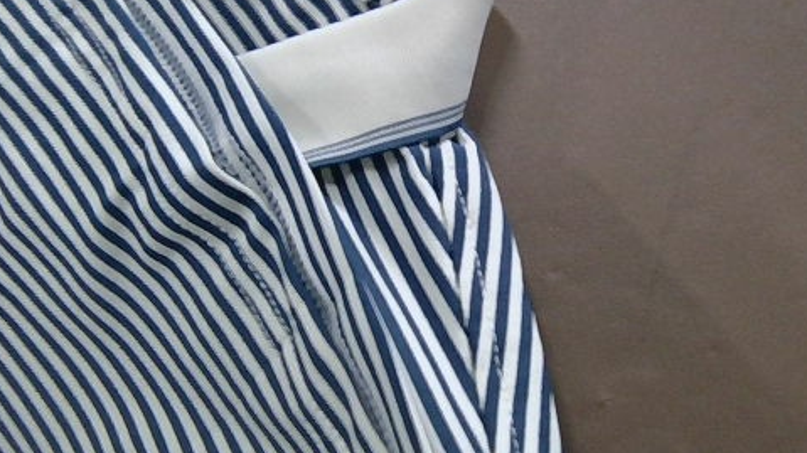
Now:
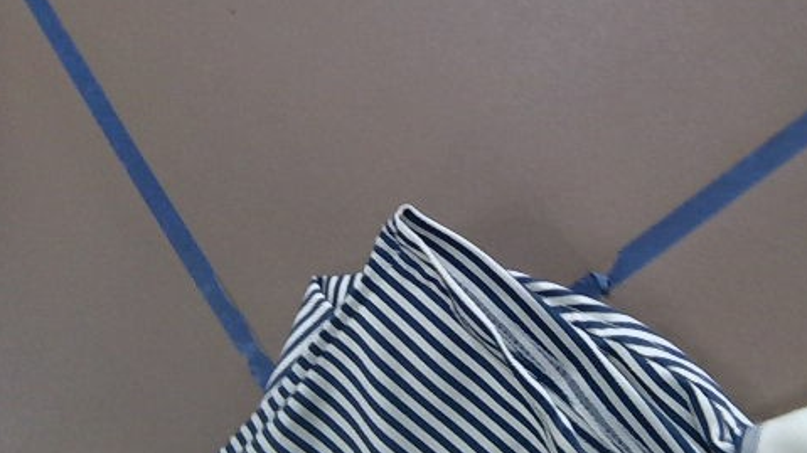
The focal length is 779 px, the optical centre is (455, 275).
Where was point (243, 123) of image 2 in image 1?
out of view
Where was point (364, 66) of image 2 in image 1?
out of view
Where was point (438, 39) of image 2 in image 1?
out of view
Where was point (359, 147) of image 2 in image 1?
out of view
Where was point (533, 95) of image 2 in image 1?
out of view
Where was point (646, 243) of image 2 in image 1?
out of view
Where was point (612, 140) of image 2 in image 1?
out of view
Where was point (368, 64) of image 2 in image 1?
out of view
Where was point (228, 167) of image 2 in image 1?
out of view
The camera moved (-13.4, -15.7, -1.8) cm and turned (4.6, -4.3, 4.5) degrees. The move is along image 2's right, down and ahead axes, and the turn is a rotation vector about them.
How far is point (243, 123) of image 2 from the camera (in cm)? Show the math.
Match in image 1: out of view, so can't triangulate
Depth by eye ≈ 32.6 cm
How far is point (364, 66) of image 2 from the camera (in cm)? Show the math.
Match in image 1: out of view, so can't triangulate
Depth by eye ≈ 31.5 cm
